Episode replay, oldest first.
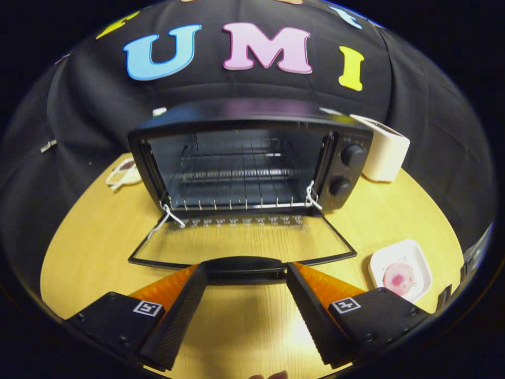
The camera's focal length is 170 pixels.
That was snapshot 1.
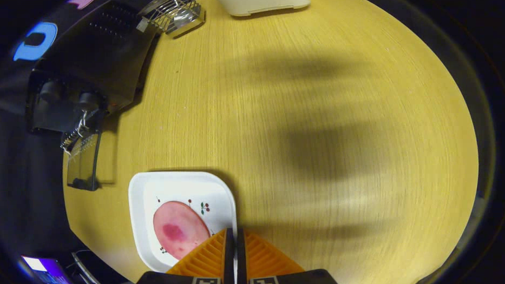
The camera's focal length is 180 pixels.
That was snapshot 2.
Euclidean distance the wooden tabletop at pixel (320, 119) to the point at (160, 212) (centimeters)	21
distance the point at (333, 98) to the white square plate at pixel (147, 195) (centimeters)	24
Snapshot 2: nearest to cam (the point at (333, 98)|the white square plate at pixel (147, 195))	point at (333, 98)
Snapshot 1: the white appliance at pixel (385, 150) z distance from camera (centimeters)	35
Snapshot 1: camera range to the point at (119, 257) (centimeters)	22
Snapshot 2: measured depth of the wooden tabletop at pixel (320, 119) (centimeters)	15
